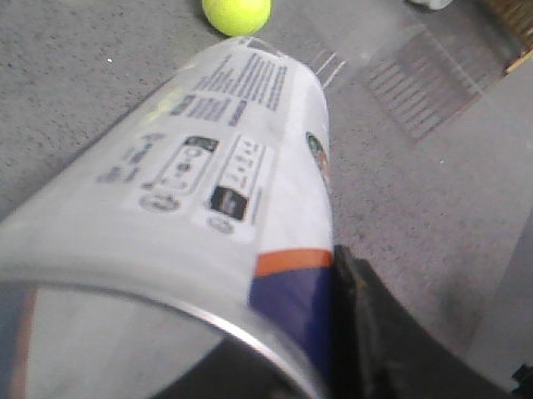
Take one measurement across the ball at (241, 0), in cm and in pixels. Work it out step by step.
True size: about 6.5 cm
Edges: (201, 0), (270, 0)
Apparent size = 270 - 201 = 69 px
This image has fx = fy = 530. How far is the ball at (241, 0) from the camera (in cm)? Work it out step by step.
Distance from the camera = focal length * true size / apparent size = 530 * 6.5 / 69 = 49.9 cm
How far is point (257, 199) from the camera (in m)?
0.11
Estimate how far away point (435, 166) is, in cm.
63.8
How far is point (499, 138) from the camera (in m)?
0.82
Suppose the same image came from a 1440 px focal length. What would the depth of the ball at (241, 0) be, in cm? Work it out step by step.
Distance from the camera = focal length * true size / apparent size = 1440 * 6.5 / 69 = 135.7 cm
